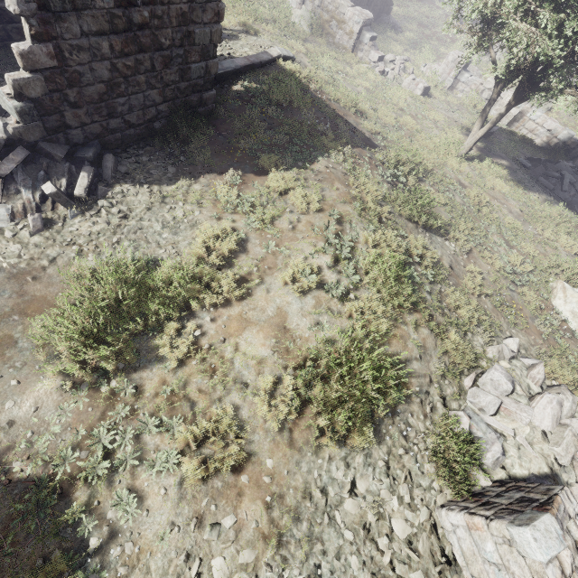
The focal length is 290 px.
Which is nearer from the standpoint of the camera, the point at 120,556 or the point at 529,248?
the point at 120,556

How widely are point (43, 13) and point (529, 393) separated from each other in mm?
11471

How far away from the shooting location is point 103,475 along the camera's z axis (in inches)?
156

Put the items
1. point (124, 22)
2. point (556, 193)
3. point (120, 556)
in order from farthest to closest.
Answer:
point (556, 193)
point (124, 22)
point (120, 556)

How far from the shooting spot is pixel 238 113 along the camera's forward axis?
9.41 meters

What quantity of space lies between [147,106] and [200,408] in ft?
25.1

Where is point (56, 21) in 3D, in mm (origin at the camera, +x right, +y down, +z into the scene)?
(-4049, -4662, 5031)

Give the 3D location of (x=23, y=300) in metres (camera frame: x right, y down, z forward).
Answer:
(-4.53, 0.19, 4.94)

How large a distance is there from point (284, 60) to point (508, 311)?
42.2 feet

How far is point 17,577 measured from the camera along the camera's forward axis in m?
3.17

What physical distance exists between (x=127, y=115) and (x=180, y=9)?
2.61 meters

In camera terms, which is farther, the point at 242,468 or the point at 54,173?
the point at 54,173

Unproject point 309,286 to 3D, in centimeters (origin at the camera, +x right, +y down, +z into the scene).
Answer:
(41, -5, 582)

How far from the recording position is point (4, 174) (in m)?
5.59

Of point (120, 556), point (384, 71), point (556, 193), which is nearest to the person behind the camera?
point (120, 556)

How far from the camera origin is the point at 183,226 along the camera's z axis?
6.72 m

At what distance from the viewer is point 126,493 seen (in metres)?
3.82

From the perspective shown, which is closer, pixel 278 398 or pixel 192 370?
pixel 278 398

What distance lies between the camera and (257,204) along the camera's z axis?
23.5 feet

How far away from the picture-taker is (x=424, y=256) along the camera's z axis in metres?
7.57

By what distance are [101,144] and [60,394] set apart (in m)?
6.10

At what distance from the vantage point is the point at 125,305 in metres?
5.35

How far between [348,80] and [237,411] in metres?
17.4
